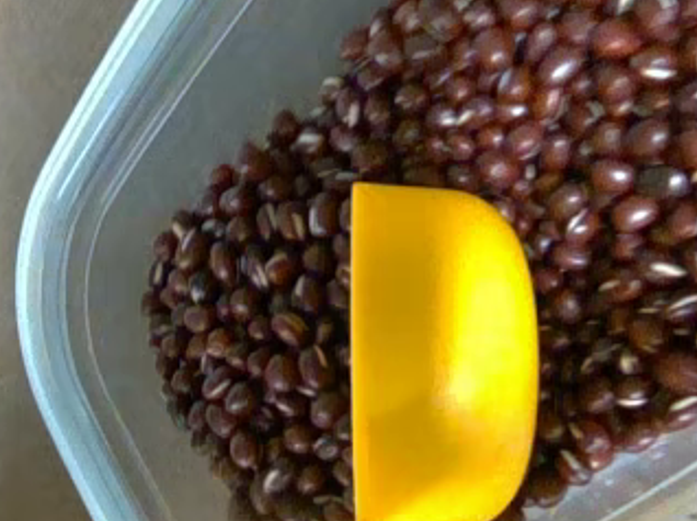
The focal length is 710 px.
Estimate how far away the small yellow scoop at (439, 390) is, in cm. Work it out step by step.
Real size ≈ 2.7 cm
Edges: (353, 390), (535, 390)
Size in the image = 535 − 353 = 182 px
Depth = focal length × real size ÷ size in the image = 710 × 2.7 ÷ 182 = 10.5 cm
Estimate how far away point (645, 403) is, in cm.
11.5
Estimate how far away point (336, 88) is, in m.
0.137
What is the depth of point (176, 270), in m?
0.152
